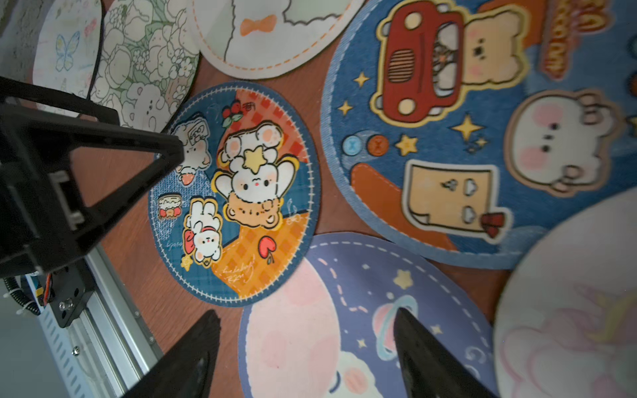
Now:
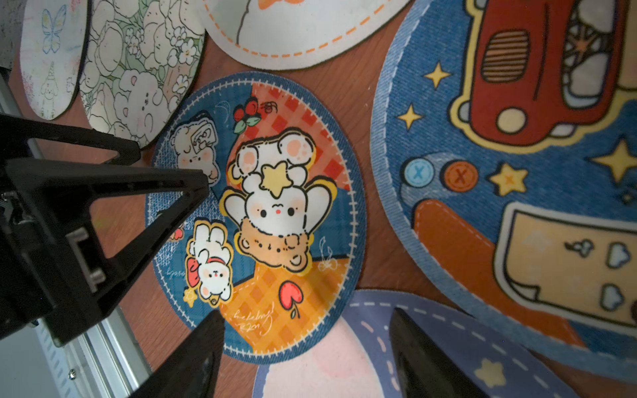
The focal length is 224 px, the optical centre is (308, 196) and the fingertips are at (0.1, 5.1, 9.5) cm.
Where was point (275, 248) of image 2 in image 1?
[254, 212]
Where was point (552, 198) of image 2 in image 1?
[432, 154]
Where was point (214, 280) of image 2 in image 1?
[207, 245]
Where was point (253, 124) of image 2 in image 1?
[237, 120]
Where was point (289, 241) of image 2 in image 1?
[265, 205]
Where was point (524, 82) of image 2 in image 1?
[412, 81]
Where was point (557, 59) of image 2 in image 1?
[429, 67]
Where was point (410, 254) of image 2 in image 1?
[349, 204]
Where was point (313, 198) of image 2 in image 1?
[282, 171]
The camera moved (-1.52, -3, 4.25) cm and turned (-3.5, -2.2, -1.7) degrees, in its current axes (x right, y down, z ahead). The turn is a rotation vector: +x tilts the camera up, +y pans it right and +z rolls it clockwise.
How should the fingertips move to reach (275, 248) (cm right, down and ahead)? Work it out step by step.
In image 1: (254, 212)
Lens distortion: small
Without the rotation = (254, 212) rotated by (3.5, 2.2, 1.7) degrees = (263, 197)
Shift in y = 197 - 248 = -51 px
Pixels from centre = 197 - 196 = 1 px
Depth = (focal length · move down - pixels from centre · move ahead) / shift = (224 · (-3) - 1 · 4.25) / (-51) = (-672 - 4.25) / (-51) = -676.25 / (-51) = 13.3 cm
Right of the camera ≈ -2.0 cm
Down from the camera ≈ 2.9 cm
From the fingertips = (right, down, depth) - fingertips = (-2.0, 2.9, 13.3) - (0.1, 5.1, 9.5) = (-2.1, -2.2, 3.8) cm
Between the fingers? no
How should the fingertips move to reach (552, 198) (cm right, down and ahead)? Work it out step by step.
In image 1: (432, 154)
Lens distortion: small
Without the rotation = (432, 154) rotated by (3.5, 2.2, 1.7) degrees = (447, 143)
Shift in x = 447 - 552 = -105 px
Pixels from centre = 447 - 308 = 139 px
Depth = (focal length · move right - pixels from centre · move ahead) / shift = (224 · (-1.52) - 139 · 4.25) / (-105) = (-340.48 - 590.75) / (-105) = -931.23 / (-105) = 8.9 cm
Right of the camera = (x - centre x) · depth / focal length = (552 - 308) · 8.9 / 224 = 9.7 cm
Down from the camera = (y - centre y) · depth / focal length = (198 - 196) · 8.9 / 224 = 0.1 cm
From the fingertips = (right, down, depth) - fingertips = (9.7, 0.1, 8.9) - (0.1, 5.1, 9.5) = (9.6, -5.0, -0.6) cm
Between the fingers? no
